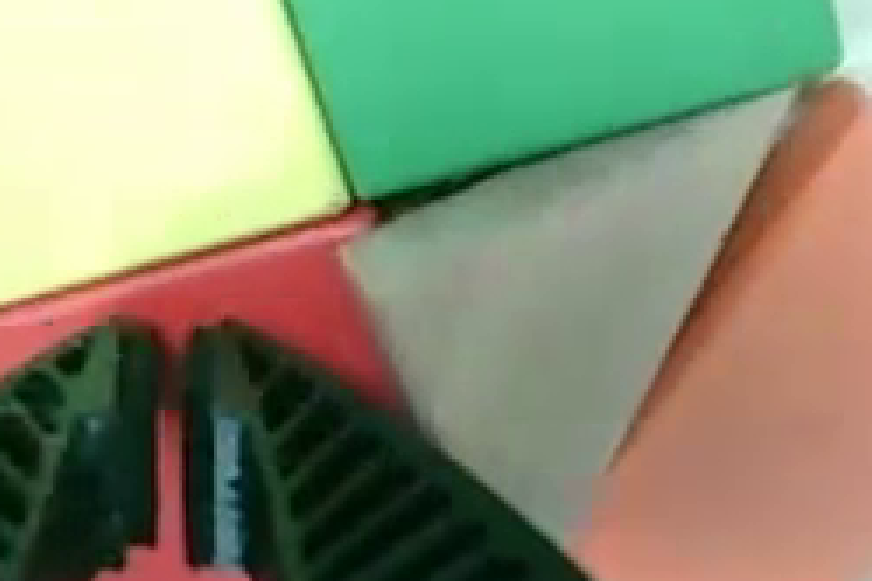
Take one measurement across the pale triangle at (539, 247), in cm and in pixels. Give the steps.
True size ≈ 2.0 cm
Edges: (445, 199), (682, 320)
Apparent size = √((682 - 445)² + (320 - 199)²) = 266 px
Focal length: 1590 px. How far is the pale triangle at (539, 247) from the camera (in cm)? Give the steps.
Distance from the camera = focal length · true size / apparent size = 1590 · 2.0 / 266 = 12.0 cm
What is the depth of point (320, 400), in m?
0.12
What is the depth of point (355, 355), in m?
0.13
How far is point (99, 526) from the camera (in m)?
0.12
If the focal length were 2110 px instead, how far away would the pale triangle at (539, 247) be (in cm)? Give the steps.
Distance from the camera = focal length · true size / apparent size = 2110 · 2.0 / 266 = 15.9 cm
